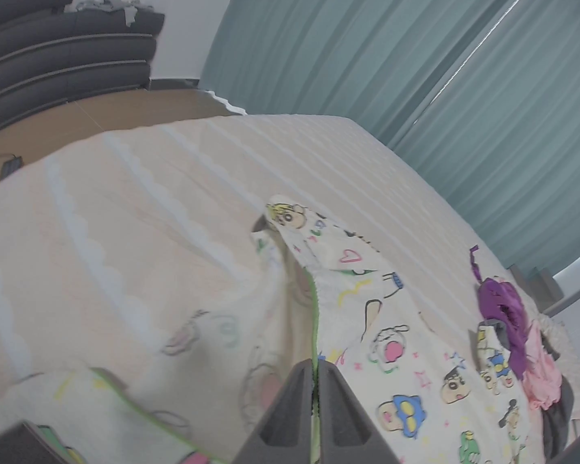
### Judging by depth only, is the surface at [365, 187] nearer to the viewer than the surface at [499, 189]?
Yes

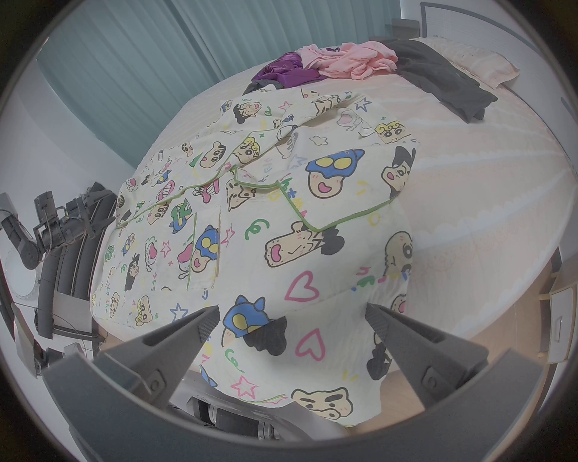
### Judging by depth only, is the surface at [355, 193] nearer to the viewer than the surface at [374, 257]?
No

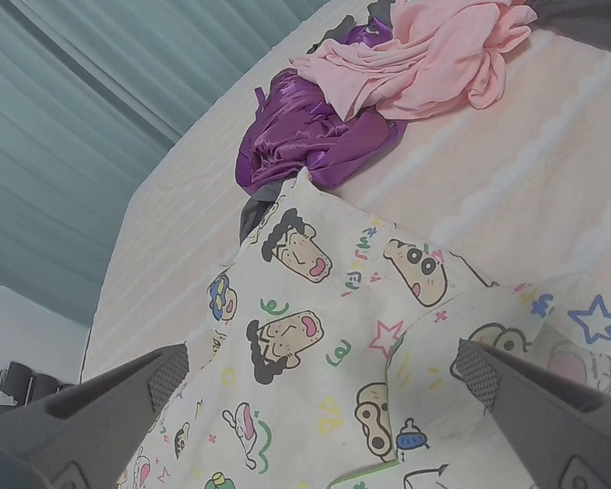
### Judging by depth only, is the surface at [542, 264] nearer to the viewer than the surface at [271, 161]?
Yes

